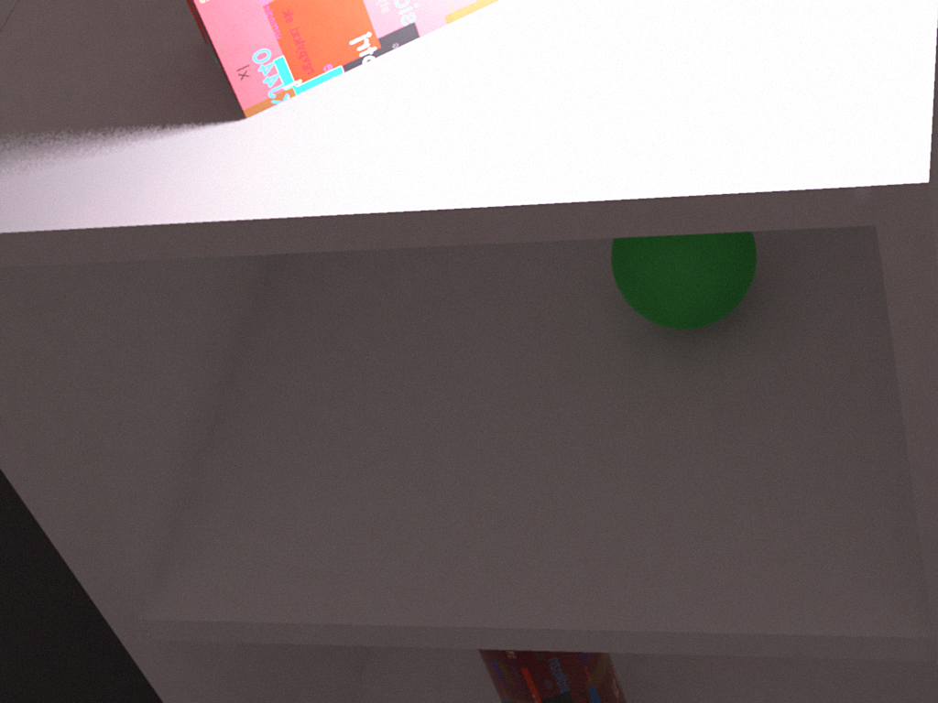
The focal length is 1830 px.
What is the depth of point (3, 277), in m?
0.619
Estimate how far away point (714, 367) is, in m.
0.712
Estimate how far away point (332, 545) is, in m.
0.701
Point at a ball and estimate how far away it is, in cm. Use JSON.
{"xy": [684, 275], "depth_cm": 69.0}
